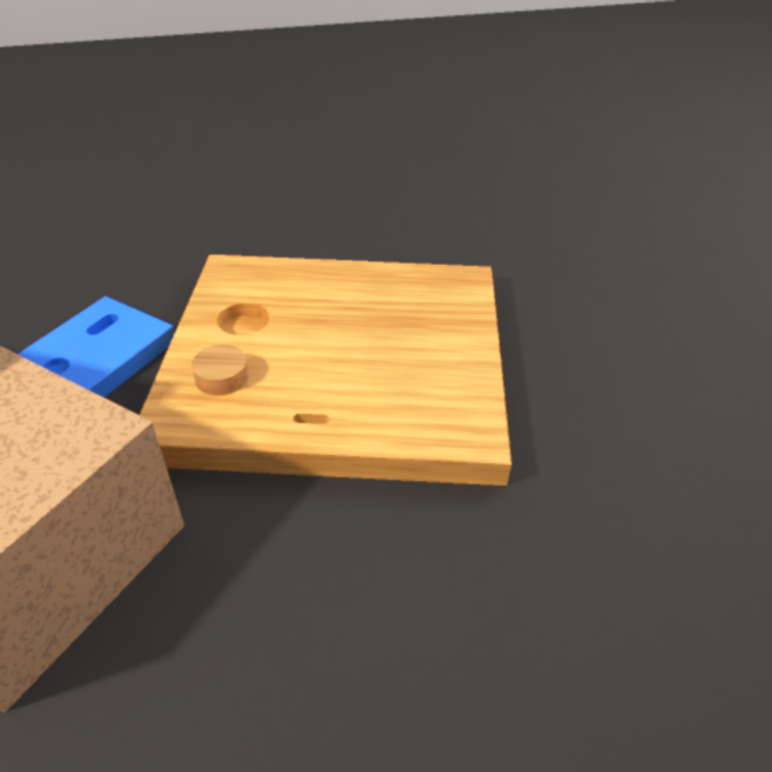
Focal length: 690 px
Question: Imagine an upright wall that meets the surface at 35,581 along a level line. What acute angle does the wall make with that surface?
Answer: 0 deg

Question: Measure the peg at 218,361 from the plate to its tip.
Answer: 0.01 m

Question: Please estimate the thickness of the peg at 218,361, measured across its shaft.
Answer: 0.02 m

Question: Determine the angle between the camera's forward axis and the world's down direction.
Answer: 47 deg

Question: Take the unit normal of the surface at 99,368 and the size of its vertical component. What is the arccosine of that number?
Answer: 1 deg

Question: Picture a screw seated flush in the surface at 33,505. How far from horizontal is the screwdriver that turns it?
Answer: 90 deg

